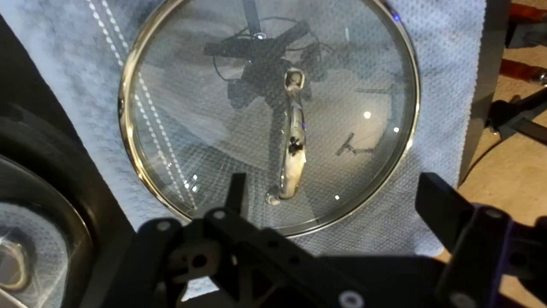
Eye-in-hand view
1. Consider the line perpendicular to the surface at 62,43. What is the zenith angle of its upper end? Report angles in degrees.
1°
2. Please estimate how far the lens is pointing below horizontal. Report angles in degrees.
59°
